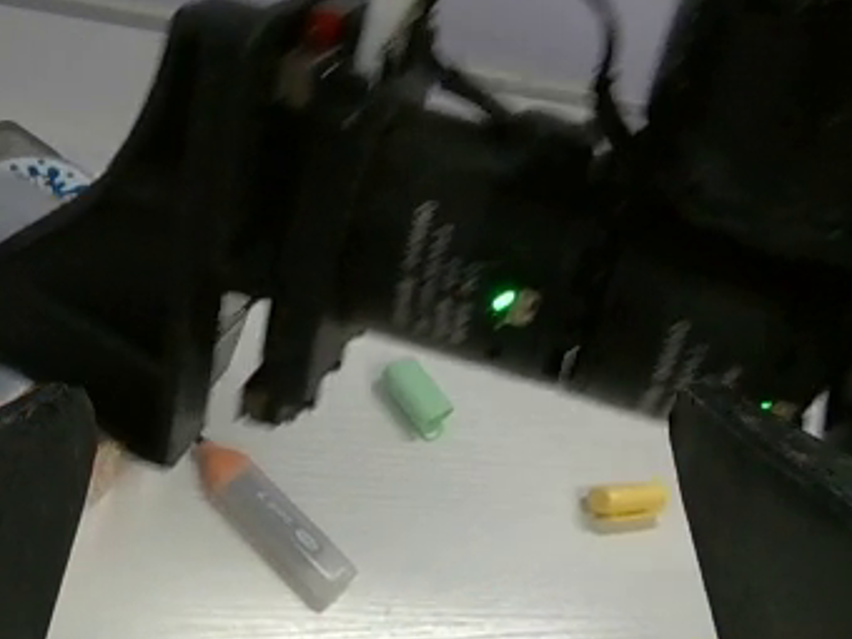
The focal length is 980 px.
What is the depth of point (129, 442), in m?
0.22
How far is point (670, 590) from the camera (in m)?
0.52
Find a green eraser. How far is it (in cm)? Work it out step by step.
Location: (414, 392)
Opposite edges: (391, 363), (442, 428)
Span in the image = √((442 - 391)² + (428 - 363)²) = 83 px
Real span ≈ 4.4 cm
Depth = focal length × real span / span in the image = 980 × 4.4 / 83 = 52.0 cm
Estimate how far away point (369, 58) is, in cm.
19.5
